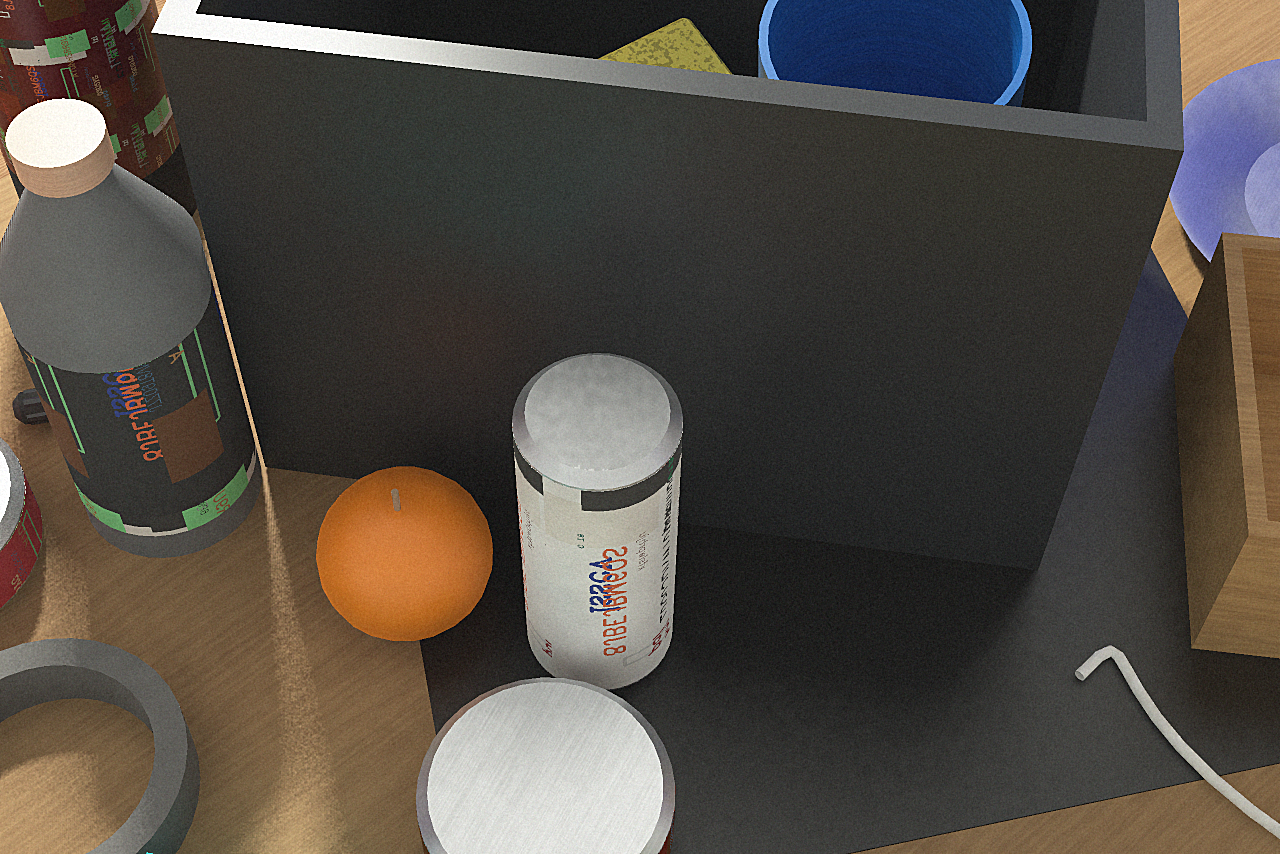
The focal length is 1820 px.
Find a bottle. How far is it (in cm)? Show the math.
Pixel: (124, 340)
Edge pixels: (21, 353), (217, 300)
Apparent span = √((217 - 21)² + (353 - 300)²) = 203 px
Real span ≈ 6.6 cm
Distance = focal length · real span / apparent span = 1820 · 6.6 / 203 = 59.2 cm
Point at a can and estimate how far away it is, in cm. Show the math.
Pixel: (598, 516)
Edge pixels: (519, 522), (677, 522)
Apparent span = 677 - 519 = 158 px
Real span ≈ 5.1 cm
Distance = focal length · real span / apparent span = 1820 · 5.1 / 158 = 58.7 cm
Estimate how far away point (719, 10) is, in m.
0.74
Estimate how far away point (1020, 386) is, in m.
0.60
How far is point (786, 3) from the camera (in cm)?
60.8
